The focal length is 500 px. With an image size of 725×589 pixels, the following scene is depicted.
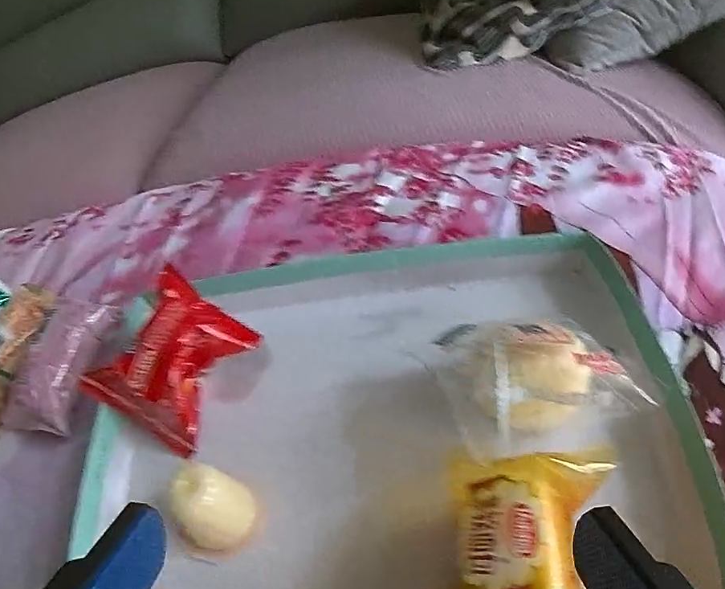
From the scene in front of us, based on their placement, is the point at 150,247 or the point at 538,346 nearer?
the point at 538,346

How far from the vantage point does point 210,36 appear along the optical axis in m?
0.90

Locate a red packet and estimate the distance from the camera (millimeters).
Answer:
[173,367], 231 millimeters

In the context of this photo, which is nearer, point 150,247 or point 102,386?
point 102,386

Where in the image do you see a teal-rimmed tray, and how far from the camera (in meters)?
(397,263), 0.295 meters

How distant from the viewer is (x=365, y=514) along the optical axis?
20.7 cm

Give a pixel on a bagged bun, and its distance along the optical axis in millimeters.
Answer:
[526,383], 195 millimeters

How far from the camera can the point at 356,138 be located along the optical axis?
1.538 feet

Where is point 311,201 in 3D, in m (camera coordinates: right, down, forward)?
(-0.041, -0.076, 0.394)

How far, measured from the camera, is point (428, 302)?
0.969 feet

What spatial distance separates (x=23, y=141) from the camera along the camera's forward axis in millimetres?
732

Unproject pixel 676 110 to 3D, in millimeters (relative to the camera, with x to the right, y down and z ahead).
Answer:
(371, -235, 479)

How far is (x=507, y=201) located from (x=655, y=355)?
18.1cm

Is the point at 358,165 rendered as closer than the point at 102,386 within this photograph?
No

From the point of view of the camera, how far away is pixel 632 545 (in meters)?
0.08

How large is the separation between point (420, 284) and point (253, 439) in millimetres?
136

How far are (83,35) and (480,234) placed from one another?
1.02m

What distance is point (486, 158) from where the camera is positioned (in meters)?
0.41

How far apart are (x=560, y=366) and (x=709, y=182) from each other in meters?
0.32

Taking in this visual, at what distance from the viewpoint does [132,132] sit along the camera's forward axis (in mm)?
648

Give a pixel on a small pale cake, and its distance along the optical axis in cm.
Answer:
[213,508], 18.6 cm

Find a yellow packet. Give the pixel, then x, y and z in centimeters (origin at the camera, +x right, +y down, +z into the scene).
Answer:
[518,568], at (5.1, 8.6, 13.5)
